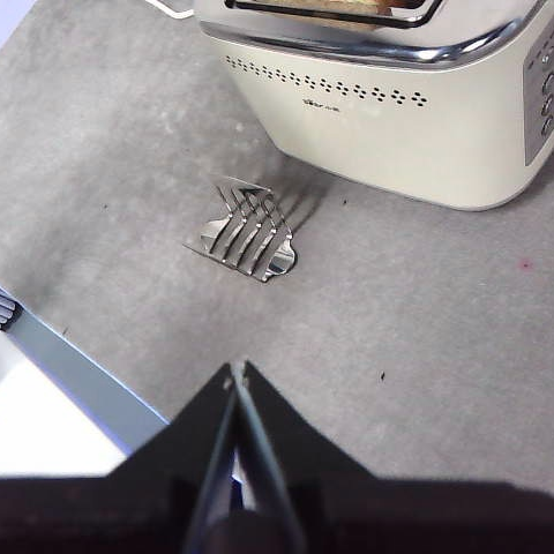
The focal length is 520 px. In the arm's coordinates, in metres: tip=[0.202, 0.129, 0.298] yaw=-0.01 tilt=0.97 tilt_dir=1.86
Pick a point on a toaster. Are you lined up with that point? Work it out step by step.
Toaster: pixel (432, 100)
Going straight down, the gripper lands at: (405, 521)
Error right in the image ≈ 0.067 m
Error up in the image ≈ 0.207 m
Image right, in the arm's axes = (cos(yaw), sin(yaw)) = (cos(-0.01), sin(-0.01)) = (1.000, -0.010)
Image up, in the arm's axes = (-sin(yaw), cos(yaw)) = (0.010, 1.000)
Move = error right × image right + error up × image up = 0.067 × (1.000, -0.010) + 0.207 × (0.010, 1.000) = (0.069, 0.206) m
Target = tip + move = (0.202, 0.129) + (0.069, 0.206) = (0.271, 0.335) m
Length of the move = √(0.069² + 0.206²) = 0.217 m
Lined up (within 0.02 m)? 0.217 ≥ 0.02, so no
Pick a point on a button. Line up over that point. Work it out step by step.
Button: pixel (547, 85)
Going straight down, the gripper lands at: (405, 521)
Error right in the image ≈ 0.136 m
Error up in the image ≈ 0.228 m
Image right, in the arm's axes = (cos(yaw), sin(yaw)) = (cos(-0.01), sin(-0.01)) = (1.000, -0.010)
Image up, in the arm's axes = (-sin(yaw), cos(yaw)) = (0.010, 1.000)
Move = error right × image right + error up × image up = 0.136 × (1.000, -0.010) + 0.228 × (0.010, 1.000) = (0.138, 0.227) m
Target = tip + move = (0.202, 0.129) + (0.138, 0.227) = (0.340, 0.356) m
Length of the move = √(0.138² + 0.227²) = 0.266 m
Lined up before moving (within 0.02 m)? 0.266 ≥ 0.02, so no
